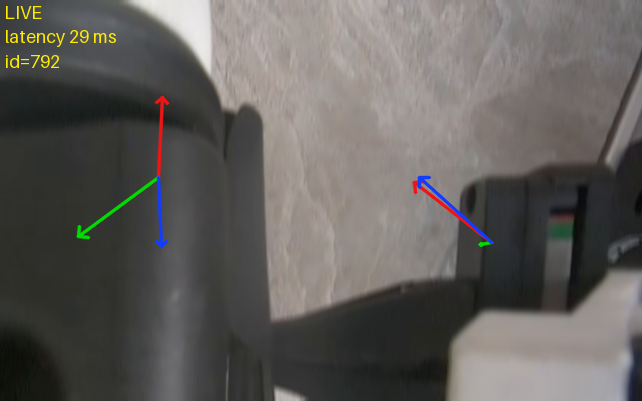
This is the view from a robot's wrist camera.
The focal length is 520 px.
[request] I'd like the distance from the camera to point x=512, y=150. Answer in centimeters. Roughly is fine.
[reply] 44
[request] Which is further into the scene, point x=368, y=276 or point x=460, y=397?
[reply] point x=368, y=276
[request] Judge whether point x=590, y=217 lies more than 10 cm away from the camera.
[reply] Yes
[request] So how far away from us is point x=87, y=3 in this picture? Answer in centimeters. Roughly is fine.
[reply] 8
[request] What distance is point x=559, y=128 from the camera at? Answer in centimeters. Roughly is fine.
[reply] 46
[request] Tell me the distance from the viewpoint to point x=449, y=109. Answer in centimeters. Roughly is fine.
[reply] 43
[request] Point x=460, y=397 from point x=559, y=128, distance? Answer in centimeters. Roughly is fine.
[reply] 40
